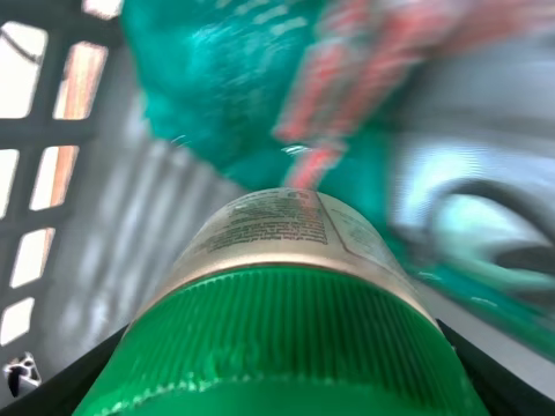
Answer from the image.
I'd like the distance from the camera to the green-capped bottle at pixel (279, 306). 60 mm
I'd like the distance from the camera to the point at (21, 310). 151 mm
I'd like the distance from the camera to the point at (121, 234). 157 mm
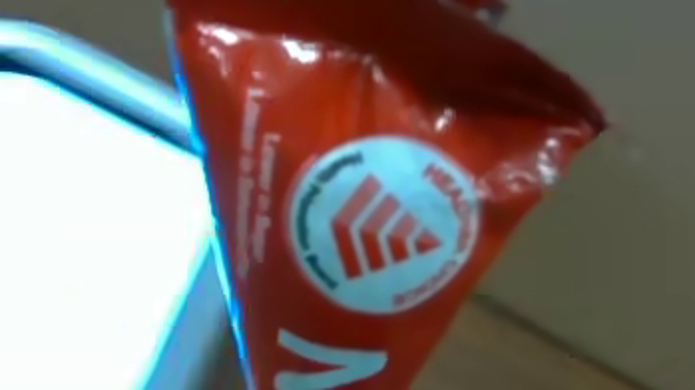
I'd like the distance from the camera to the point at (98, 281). 152 mm
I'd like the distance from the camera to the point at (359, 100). 64 mm
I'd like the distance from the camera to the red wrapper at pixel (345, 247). 63 mm
